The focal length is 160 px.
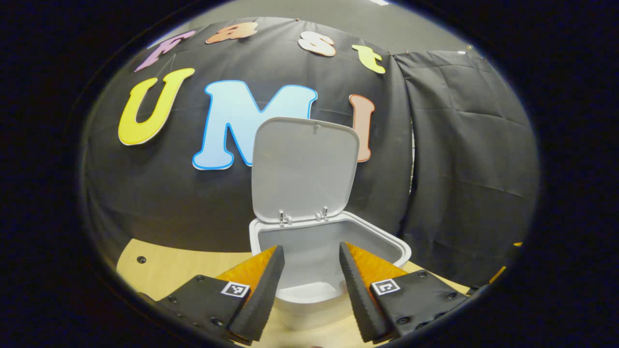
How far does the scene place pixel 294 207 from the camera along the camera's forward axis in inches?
11.45

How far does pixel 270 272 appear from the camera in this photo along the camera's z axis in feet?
0.30

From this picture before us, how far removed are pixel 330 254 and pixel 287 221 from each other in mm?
168

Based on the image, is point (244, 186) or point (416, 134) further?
point (416, 134)

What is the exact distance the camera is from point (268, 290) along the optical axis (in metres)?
0.07

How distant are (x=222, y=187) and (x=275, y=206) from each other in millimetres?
269

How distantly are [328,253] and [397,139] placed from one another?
0.72 meters

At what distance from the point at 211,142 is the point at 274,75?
1.104ft

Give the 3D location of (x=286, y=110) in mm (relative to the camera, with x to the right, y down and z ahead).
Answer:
(-77, -260, 462)

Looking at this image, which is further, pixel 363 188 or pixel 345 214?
pixel 363 188

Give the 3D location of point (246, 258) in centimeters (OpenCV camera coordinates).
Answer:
(-23.4, 33.3, 47.3)

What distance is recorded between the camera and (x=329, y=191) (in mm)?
312

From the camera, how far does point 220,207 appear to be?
0.44m

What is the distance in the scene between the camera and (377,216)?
745mm

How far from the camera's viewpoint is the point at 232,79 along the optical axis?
363 mm

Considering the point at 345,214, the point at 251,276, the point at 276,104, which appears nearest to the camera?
the point at 251,276

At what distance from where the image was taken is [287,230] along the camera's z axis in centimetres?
28.2

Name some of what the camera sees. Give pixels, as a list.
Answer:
- bin [329,261]
